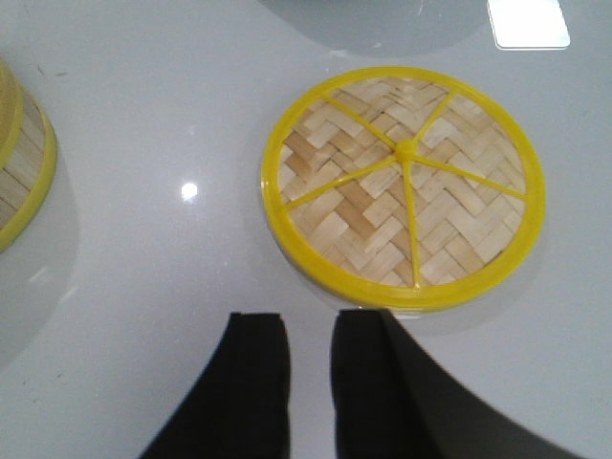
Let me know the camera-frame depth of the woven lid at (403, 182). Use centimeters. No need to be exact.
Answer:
About 35 cm from the camera.
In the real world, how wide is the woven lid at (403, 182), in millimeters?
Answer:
Just about 217 mm.
